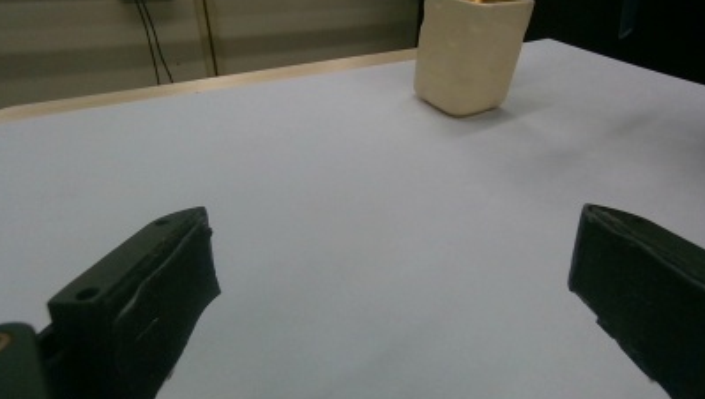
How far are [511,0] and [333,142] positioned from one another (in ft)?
0.74

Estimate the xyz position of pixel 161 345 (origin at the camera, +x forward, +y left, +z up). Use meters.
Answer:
(0.072, 0.036, -0.027)

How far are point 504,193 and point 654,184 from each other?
0.14 meters

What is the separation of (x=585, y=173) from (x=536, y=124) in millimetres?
88

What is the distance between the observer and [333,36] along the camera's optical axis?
5.479 ft

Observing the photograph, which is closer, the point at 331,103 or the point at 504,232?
the point at 504,232

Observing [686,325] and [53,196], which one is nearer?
[686,325]

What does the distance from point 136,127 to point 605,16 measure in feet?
3.28

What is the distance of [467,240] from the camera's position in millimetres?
247

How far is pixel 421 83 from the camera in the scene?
0.40 m

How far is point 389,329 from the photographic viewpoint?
194mm

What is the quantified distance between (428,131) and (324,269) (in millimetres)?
198

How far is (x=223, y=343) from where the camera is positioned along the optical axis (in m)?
0.18

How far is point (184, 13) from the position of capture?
129.7 cm

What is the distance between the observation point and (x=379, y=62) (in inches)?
22.70

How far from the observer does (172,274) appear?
7.5 cm

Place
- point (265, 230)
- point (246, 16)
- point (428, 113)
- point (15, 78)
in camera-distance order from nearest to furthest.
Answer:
1. point (265, 230)
2. point (428, 113)
3. point (15, 78)
4. point (246, 16)

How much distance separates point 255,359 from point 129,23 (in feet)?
4.56

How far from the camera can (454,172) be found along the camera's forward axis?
1.022 ft

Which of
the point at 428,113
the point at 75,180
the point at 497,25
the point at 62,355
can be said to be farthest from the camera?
the point at 428,113

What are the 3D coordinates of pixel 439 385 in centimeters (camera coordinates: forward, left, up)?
(17.2, -3.9, -8.4)

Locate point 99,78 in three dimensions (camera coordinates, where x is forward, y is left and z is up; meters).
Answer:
(1.253, 0.831, 0.398)

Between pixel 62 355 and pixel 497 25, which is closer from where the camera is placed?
pixel 62 355
